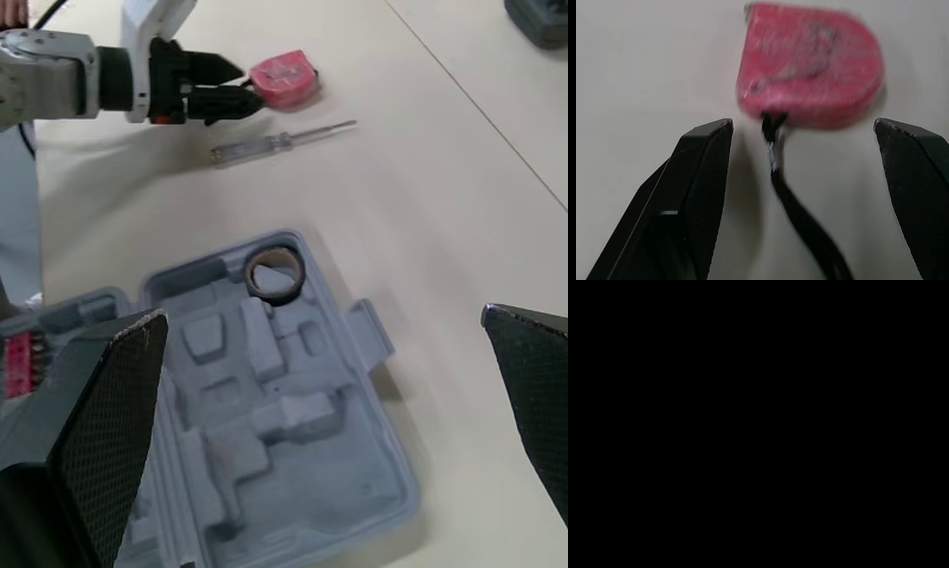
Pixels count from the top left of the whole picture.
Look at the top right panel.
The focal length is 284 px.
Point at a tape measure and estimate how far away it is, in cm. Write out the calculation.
Location: (812, 64)
Opposite edges: (741, 57), (882, 77)
Size in pixels = sqrt((882 - 741)^2 + (77 - 57)^2) = 142 px
Physical size ≈ 5.9 cm
Distance from the camera = focal length * physical size / size in pixels = 284 * 5.9 / 142 = 11.8 cm
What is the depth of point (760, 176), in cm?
10.1
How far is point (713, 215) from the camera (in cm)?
8.1
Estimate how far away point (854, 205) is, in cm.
9.2
